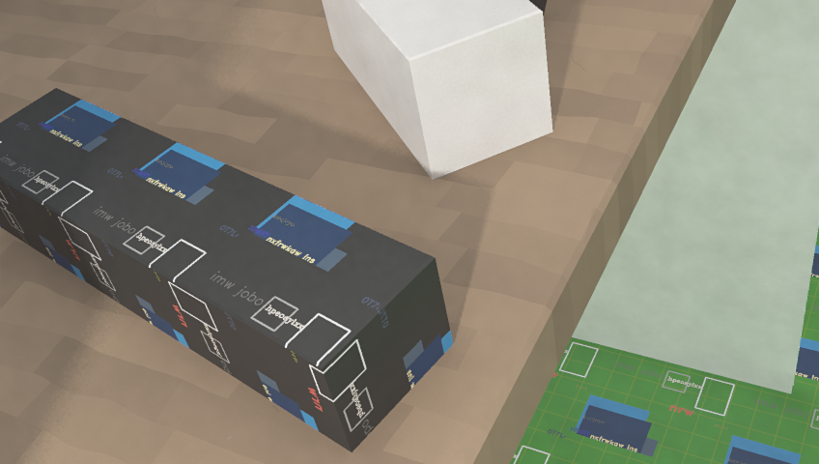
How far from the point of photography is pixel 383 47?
0.336 metres

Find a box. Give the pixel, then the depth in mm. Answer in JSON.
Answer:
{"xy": [226, 263], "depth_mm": 272}

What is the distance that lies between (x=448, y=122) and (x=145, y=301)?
4.72 inches

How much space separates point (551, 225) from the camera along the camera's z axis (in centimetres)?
31.6

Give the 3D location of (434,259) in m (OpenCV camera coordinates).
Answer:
(0.007, 0.008, 0.259)

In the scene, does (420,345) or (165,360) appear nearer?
(420,345)

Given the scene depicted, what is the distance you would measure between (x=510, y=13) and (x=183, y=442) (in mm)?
176

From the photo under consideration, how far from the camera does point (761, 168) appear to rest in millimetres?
1121

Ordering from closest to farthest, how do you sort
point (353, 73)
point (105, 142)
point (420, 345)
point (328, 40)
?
1. point (420, 345)
2. point (105, 142)
3. point (353, 73)
4. point (328, 40)

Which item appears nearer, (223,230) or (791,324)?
(223,230)

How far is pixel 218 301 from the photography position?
0.854ft

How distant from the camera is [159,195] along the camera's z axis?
30.2 centimetres

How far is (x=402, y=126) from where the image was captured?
357 mm

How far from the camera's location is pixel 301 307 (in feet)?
0.829

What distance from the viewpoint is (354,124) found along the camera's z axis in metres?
0.381

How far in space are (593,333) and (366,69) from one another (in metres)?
1.154

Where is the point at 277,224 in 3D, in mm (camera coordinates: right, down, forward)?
(-39, -2, 281)

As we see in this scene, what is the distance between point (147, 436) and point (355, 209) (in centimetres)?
10.9
